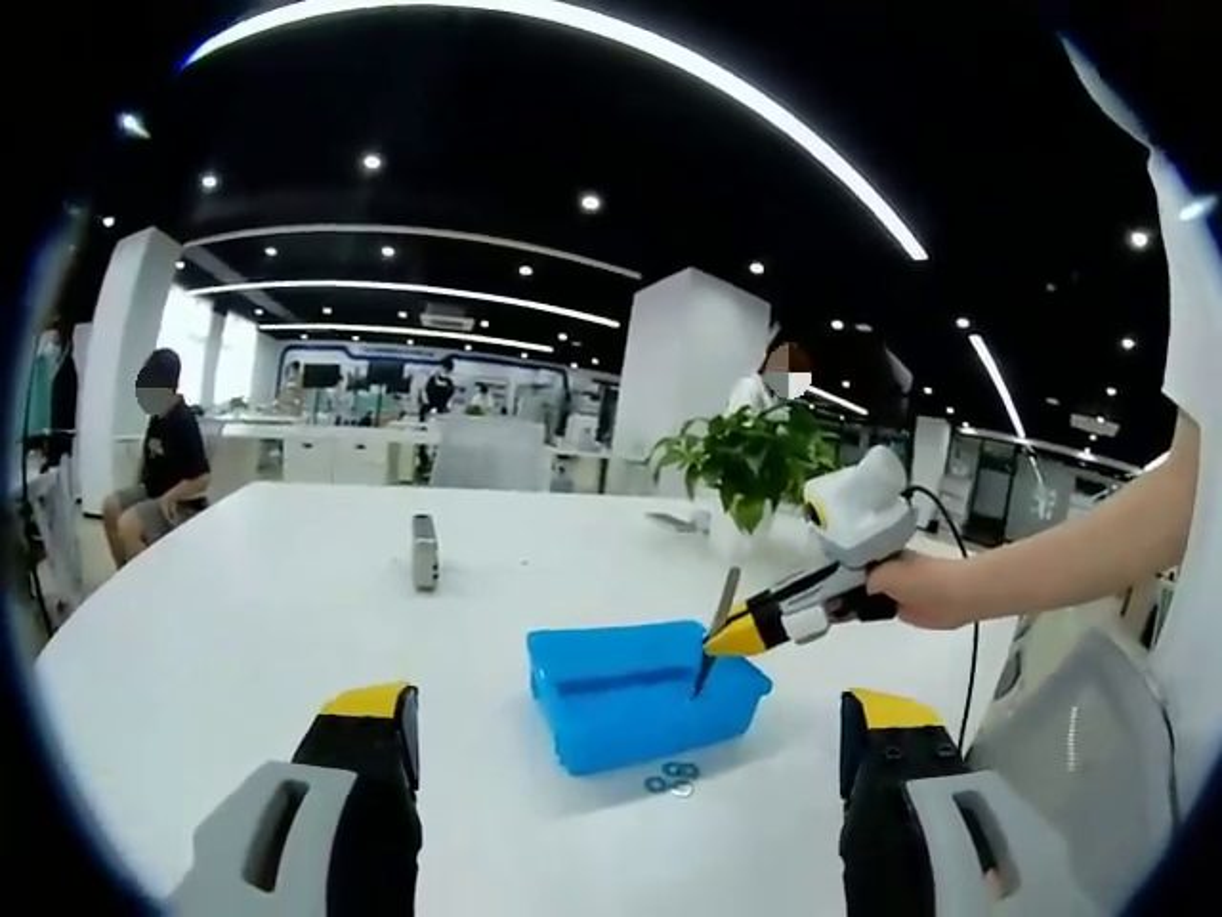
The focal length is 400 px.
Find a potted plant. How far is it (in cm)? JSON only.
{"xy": [755, 461], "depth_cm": 68.3}
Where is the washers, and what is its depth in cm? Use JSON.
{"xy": [669, 776], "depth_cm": 23.4}
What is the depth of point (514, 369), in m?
4.85
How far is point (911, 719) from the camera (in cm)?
7.3
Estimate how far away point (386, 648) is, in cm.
31.5
